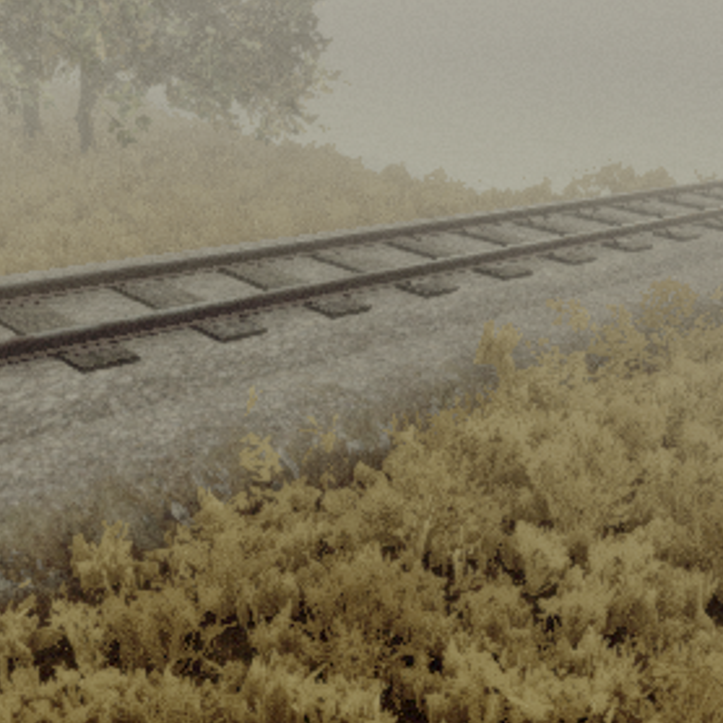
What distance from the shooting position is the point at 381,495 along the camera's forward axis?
5.75m

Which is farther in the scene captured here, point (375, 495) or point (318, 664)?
point (375, 495)

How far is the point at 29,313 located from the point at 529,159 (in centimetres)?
2305

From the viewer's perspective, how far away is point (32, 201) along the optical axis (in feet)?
47.9

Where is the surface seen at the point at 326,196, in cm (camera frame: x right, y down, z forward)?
(-69, -281, 1598)

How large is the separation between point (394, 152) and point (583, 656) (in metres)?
24.1

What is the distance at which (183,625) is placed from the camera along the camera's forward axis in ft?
15.3

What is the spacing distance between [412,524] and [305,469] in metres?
1.17

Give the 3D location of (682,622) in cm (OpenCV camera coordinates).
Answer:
(205, 169, 522)

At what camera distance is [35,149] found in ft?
61.6

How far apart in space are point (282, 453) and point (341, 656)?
216 cm

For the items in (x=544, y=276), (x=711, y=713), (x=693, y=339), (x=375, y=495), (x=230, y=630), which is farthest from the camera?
(x=544, y=276)

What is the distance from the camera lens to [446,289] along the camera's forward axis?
9.95 m

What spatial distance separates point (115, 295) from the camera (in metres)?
9.09

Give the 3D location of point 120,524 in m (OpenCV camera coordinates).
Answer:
(-1.60, 1.08, 5.32)

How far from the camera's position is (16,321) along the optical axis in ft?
26.0

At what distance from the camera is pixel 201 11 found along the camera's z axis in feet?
60.8

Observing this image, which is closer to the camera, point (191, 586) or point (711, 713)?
point (711, 713)

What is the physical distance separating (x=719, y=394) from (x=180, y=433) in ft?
16.7

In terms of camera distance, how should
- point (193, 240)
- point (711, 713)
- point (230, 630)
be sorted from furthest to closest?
point (193, 240), point (230, 630), point (711, 713)
